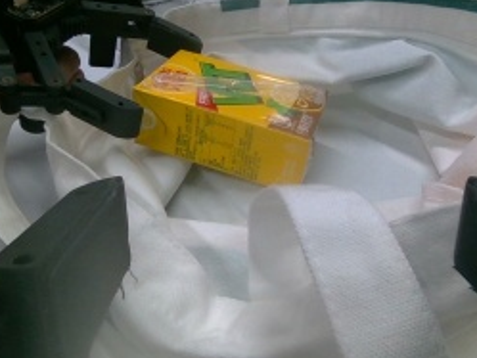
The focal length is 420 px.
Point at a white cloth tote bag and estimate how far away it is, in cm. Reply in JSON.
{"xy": [297, 299], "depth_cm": 13.4}
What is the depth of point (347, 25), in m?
0.291
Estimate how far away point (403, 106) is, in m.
0.260
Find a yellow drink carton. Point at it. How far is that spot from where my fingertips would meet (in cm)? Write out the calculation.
Where the fingertips would meet: pixel (287, 196), depth: about 11.2 cm
Yellow drink carton: pixel (230, 119), depth: about 22.7 cm
Forward = object depth - fingertip depth = 22.7 - 11.2 = 11.5 cm
Right of the fingertips: about -2.1 cm
Down from the fingertips: about -3.5 cm
Distance = sqrt(forward^2 + right^2 + down^2) = sqrt(11.5^2 + (-2.1)^2 + (-3.5)^2) = 12.2 cm
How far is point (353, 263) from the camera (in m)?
0.098
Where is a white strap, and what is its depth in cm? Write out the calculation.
Location: (382, 320)
Edge pixels: (329, 316), (408, 266)
Apparent span = sqrt((408 - 329)^2 + (316 - 266)^2) = 93 px
Physical span: about 2.2 cm
Depth = focal length * physical span / apparent span = 420 * 2.2 / 93 = 9.9 cm
